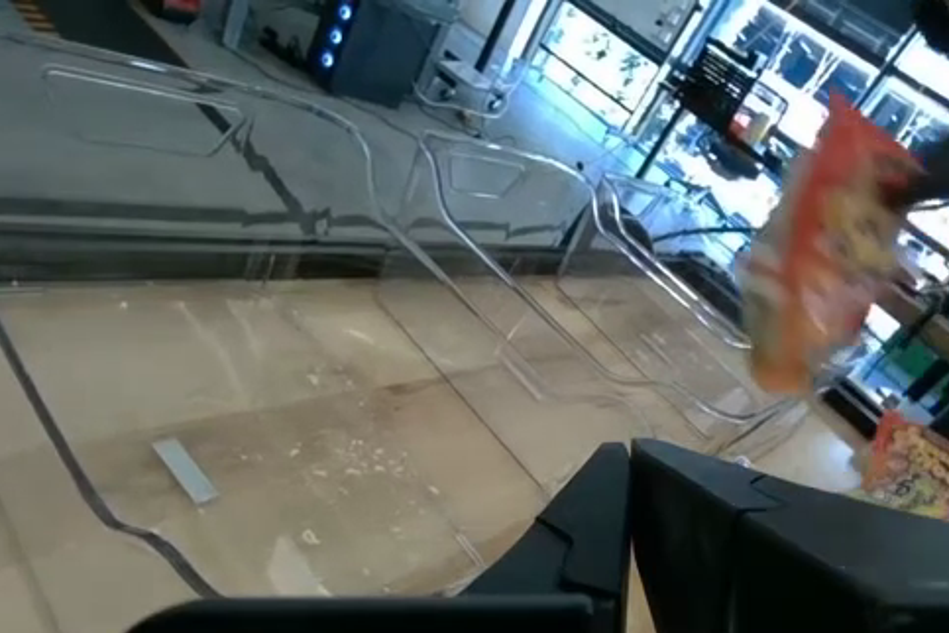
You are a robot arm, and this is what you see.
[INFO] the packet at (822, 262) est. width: 2.3 inches
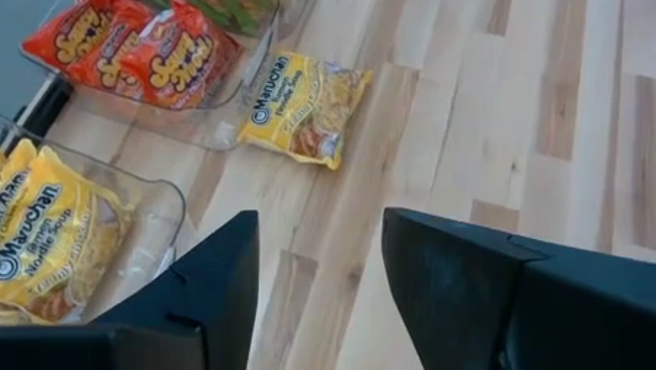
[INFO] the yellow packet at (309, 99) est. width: 4.0 inches
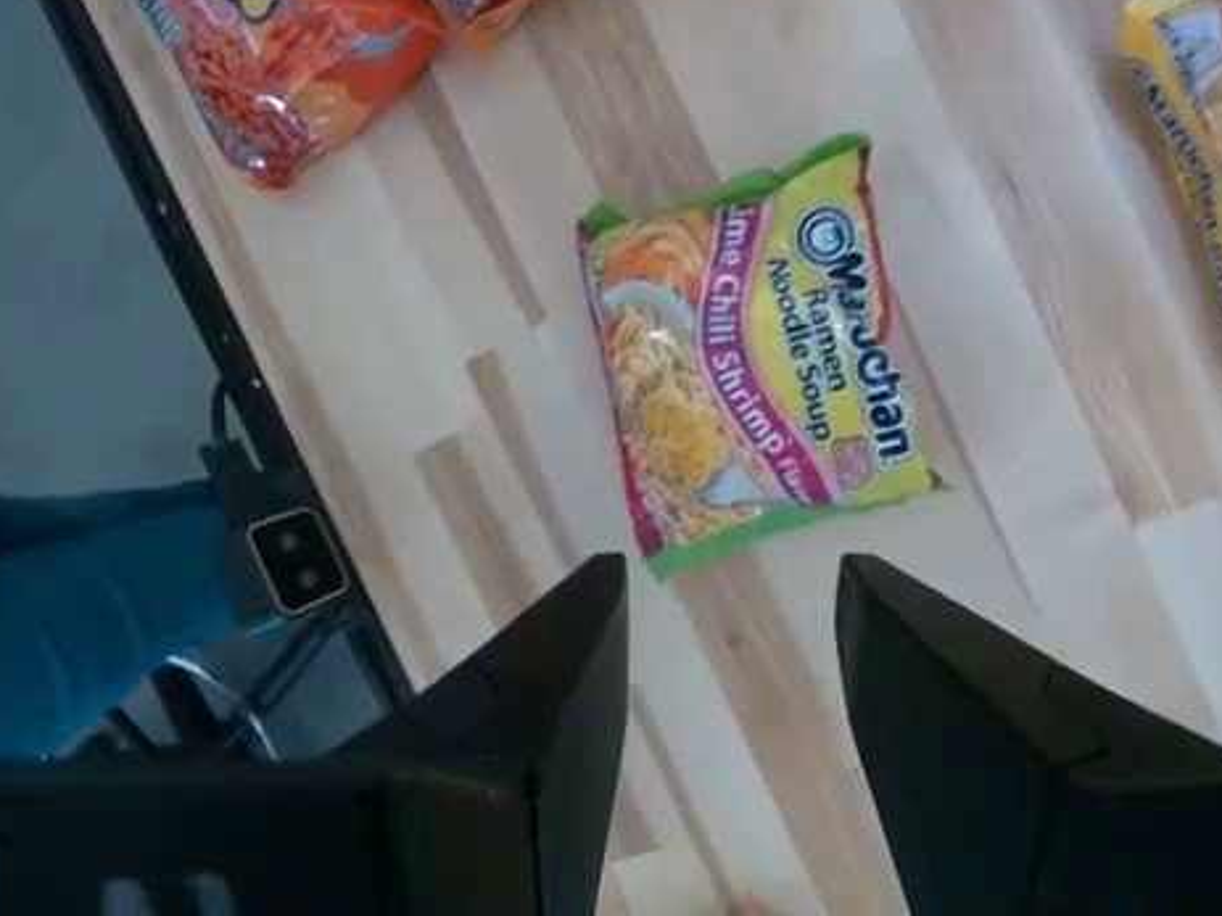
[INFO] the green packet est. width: 4.1 inches
